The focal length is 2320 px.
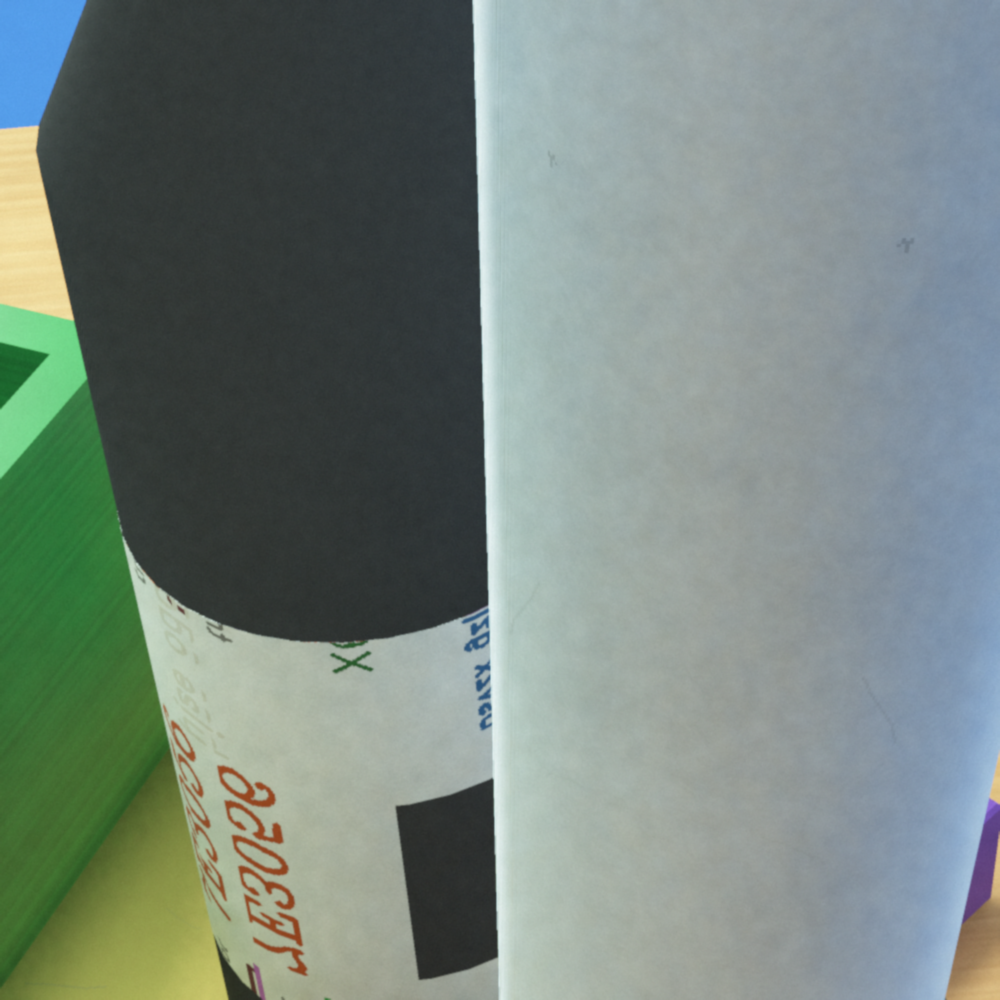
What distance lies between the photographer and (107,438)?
39.3 centimetres

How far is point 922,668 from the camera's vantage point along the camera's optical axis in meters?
0.22

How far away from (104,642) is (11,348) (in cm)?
7.3

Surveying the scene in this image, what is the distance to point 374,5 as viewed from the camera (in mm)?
336

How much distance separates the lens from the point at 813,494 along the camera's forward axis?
0.20m

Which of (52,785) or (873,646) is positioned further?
(52,785)

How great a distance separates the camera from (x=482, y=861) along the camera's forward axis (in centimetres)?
44.0

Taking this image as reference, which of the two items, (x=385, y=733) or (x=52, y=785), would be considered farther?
(x=52, y=785)

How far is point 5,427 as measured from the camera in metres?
0.50

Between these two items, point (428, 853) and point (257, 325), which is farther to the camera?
point (428, 853)

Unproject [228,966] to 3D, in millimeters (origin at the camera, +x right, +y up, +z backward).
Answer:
(-57, -98, -489)

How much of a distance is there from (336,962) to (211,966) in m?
0.09

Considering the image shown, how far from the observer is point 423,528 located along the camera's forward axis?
1.246 feet

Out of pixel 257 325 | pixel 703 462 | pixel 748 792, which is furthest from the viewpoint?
pixel 257 325

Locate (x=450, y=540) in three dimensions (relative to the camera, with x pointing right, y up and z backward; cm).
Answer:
(-0.8, -0.7, -38.4)

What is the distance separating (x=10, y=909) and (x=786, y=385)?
382mm

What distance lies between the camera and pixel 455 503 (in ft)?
1.24

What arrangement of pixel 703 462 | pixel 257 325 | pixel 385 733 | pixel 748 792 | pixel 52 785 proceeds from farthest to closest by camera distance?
1. pixel 52 785
2. pixel 385 733
3. pixel 257 325
4. pixel 748 792
5. pixel 703 462

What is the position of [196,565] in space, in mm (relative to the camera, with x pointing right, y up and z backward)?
(-51, -11, -392)

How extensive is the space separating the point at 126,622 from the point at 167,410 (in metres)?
0.19

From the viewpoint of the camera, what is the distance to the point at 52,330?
20.54 inches

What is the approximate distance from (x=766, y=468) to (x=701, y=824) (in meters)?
0.05

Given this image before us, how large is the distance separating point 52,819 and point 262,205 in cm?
24.2
